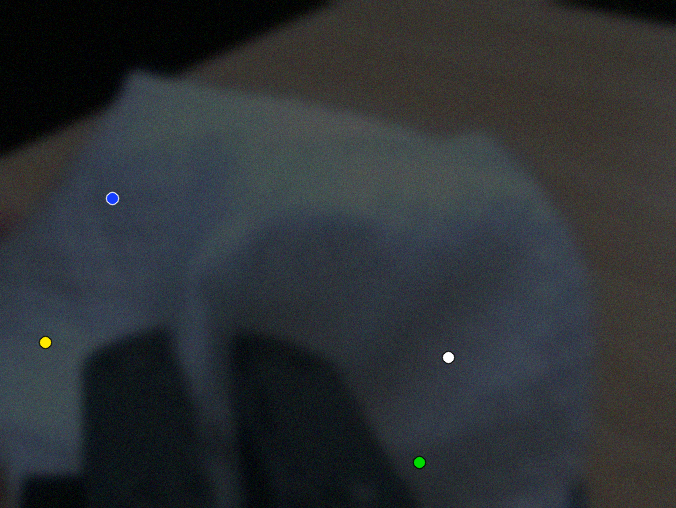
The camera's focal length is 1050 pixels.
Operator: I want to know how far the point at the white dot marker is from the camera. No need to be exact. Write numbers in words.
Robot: Five inches.
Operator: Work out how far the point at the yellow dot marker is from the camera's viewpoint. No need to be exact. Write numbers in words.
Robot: Five inches.
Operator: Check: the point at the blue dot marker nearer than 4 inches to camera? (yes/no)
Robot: No.
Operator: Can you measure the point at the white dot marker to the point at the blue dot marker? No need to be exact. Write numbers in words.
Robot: Two inches.
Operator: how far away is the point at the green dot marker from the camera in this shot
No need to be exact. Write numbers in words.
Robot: Five inches.
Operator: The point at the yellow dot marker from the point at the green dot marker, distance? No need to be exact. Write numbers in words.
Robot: Two inches.
